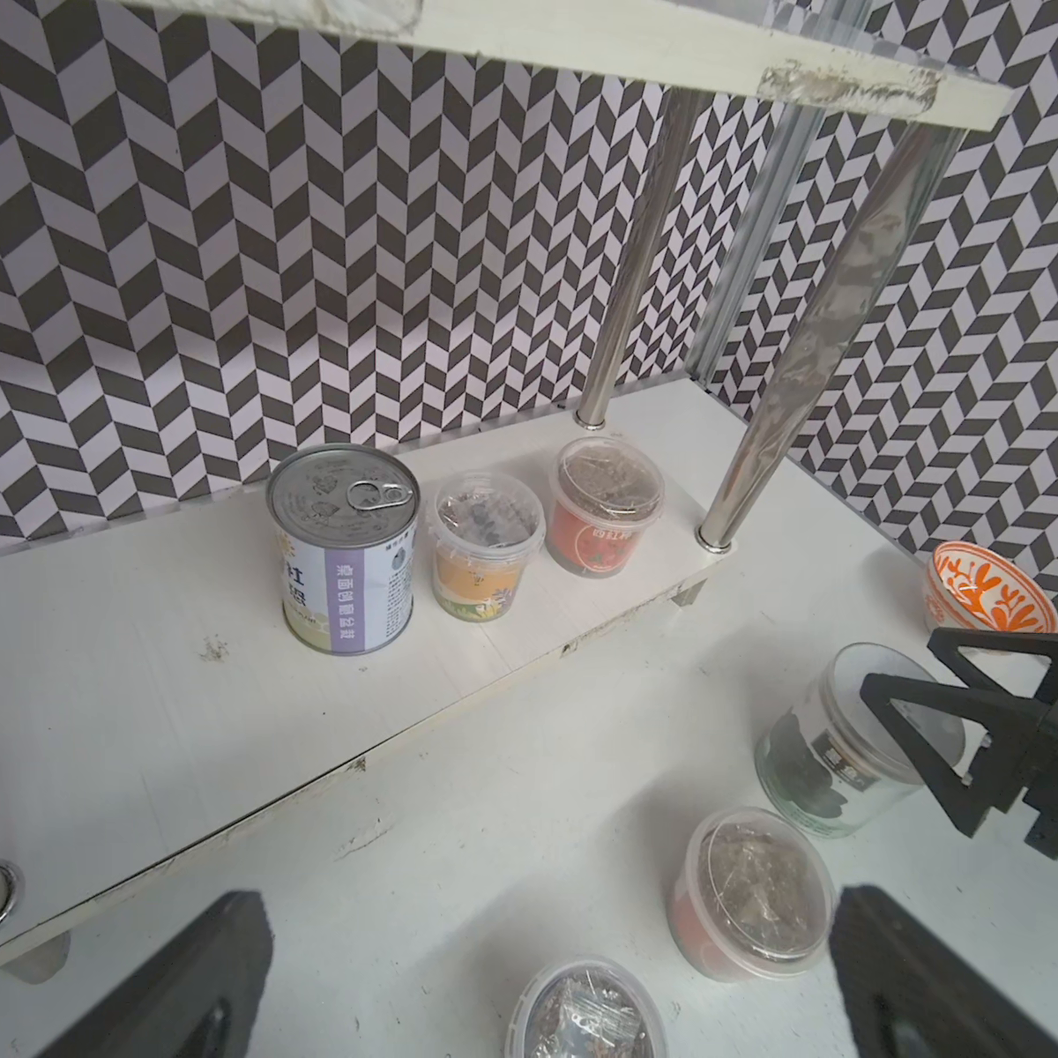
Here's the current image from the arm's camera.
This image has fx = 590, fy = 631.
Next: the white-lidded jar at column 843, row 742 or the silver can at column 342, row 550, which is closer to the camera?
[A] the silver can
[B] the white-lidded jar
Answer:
A
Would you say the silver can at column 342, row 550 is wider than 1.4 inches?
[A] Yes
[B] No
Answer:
A
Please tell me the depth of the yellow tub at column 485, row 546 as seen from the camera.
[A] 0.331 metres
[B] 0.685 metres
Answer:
A
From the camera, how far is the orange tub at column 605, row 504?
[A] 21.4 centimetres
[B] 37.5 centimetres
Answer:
B
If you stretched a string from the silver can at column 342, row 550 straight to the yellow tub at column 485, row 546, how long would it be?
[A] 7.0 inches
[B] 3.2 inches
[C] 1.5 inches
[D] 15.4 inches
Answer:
B
